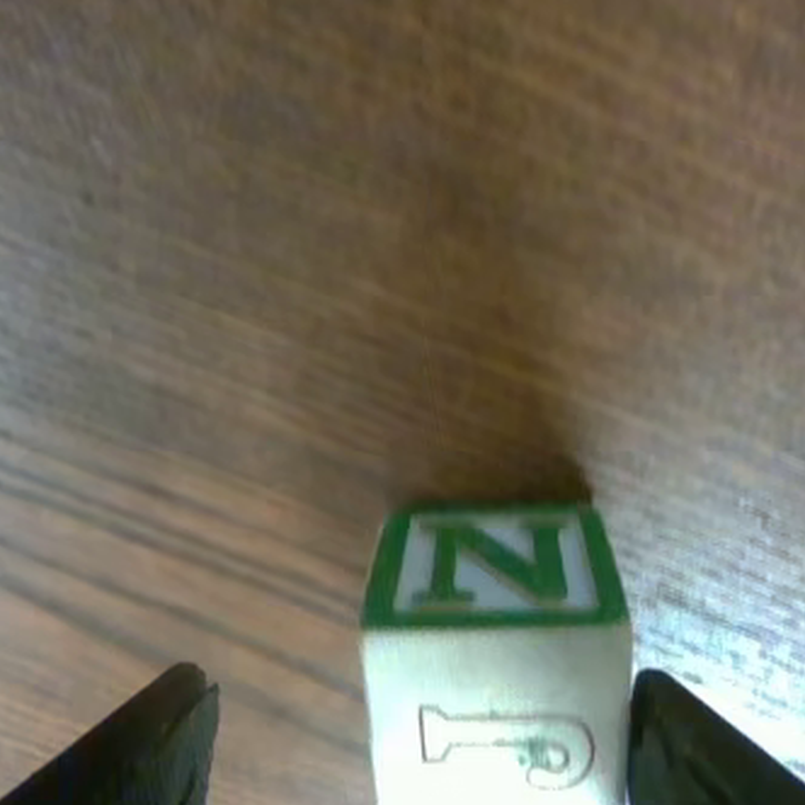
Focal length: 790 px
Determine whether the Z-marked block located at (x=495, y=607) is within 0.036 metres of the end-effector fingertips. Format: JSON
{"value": true}
